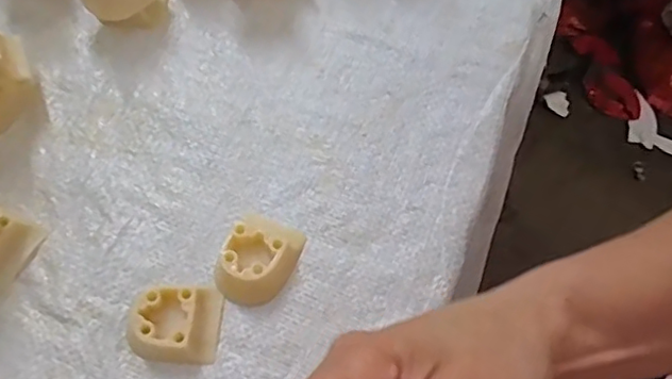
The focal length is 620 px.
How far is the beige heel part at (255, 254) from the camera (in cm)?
32.0
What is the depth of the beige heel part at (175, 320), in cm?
30.6
